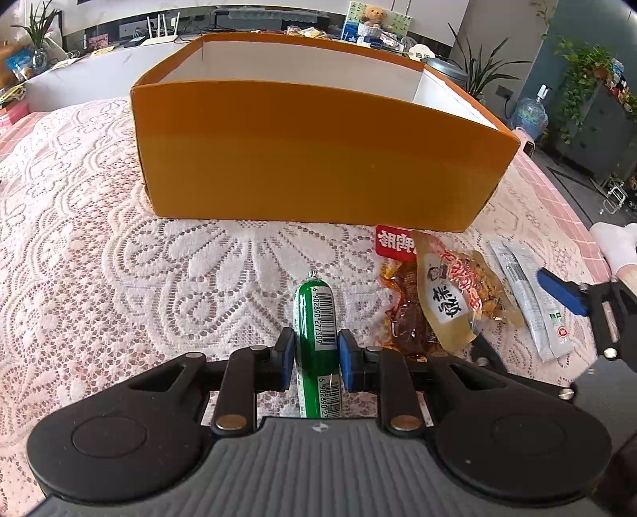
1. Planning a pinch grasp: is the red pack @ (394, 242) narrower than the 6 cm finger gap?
Yes
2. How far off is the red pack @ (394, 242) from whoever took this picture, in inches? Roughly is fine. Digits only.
9
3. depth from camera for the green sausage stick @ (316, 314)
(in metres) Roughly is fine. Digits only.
0.14
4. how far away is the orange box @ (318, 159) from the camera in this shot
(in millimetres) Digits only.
189
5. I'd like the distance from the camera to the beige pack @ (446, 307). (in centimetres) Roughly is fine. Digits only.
19
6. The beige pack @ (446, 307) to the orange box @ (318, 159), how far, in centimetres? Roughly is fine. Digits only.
13
